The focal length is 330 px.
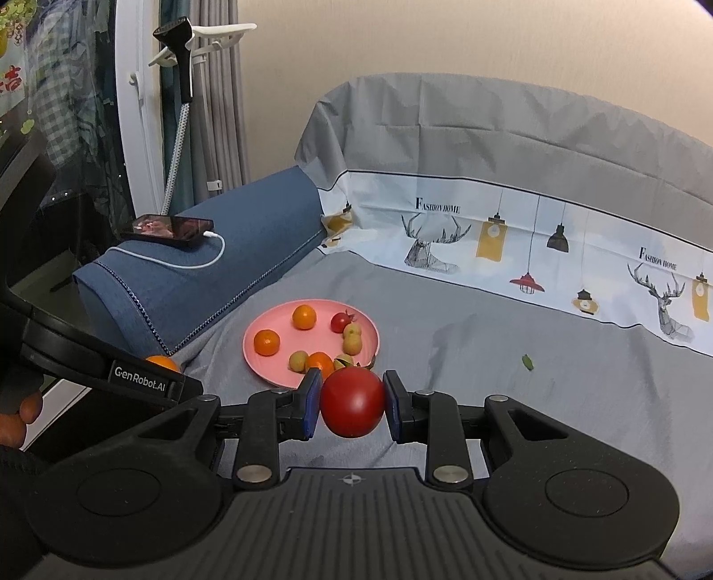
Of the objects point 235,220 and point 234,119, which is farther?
point 234,119

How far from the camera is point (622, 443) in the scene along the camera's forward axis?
0.309 m

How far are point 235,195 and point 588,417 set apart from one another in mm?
750

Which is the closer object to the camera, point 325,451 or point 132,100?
point 325,451

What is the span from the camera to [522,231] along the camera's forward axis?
0.719 metres

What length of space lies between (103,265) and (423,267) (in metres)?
0.614

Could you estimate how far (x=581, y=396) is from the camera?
1.297 ft

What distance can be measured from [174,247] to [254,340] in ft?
0.618

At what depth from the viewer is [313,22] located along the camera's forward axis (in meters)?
0.805

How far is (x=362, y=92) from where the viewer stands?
750mm

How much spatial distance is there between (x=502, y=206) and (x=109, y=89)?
182.7cm

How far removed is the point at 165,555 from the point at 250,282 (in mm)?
581

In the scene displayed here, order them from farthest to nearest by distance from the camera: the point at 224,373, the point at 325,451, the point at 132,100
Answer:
1. the point at 132,100
2. the point at 224,373
3. the point at 325,451

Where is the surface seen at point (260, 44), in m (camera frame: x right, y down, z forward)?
(-0.339, -0.915, 0.908)

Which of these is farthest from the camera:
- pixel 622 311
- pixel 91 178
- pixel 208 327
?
pixel 91 178

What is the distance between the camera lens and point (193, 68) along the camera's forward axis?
27.54 inches

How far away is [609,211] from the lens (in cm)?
61.7

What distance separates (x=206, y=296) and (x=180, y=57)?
2.388 feet

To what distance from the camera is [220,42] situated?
25.56 inches

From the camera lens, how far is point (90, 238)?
5.476 feet

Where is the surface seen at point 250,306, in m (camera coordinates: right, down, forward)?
(-0.178, 0.013, 0.556)

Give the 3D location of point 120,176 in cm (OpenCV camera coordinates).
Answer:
(-143.2, -75.0, 157.6)

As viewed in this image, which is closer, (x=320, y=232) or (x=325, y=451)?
(x=325, y=451)
